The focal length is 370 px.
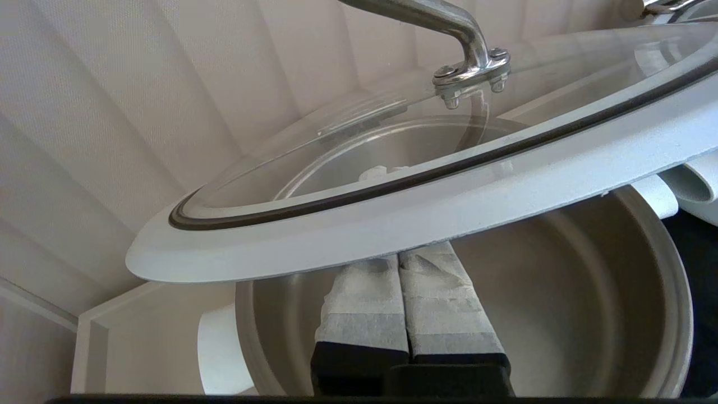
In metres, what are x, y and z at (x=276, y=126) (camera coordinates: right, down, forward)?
(-0.098, -0.098, 0.431)

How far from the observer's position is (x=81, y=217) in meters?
0.406

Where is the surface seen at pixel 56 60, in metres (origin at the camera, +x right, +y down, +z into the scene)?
(-0.265, -0.131, 0.316)

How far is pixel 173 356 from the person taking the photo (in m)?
0.377

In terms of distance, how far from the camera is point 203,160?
1.382ft

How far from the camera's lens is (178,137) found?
1.295ft

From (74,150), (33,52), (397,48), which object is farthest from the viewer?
(397,48)

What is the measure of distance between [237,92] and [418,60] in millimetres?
220

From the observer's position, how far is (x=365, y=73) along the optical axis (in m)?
0.433

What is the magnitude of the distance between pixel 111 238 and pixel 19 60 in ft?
0.681

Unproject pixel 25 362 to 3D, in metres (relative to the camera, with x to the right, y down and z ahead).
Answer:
(-0.350, 0.160, 0.380)

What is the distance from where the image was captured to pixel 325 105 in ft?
1.436

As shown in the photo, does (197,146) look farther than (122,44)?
Yes

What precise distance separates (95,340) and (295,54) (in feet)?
1.251

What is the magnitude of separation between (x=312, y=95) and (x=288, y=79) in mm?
33

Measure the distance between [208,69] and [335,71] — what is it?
0.445 ft

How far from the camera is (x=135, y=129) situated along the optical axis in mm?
373

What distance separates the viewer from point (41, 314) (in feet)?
1.392

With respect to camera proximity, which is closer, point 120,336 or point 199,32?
point 199,32

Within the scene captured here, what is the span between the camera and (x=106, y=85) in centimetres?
34.1

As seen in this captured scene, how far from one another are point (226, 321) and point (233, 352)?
0.086 ft

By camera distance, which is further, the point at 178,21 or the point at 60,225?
the point at 60,225

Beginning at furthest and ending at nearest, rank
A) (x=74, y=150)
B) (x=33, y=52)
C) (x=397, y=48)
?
(x=397, y=48) → (x=74, y=150) → (x=33, y=52)
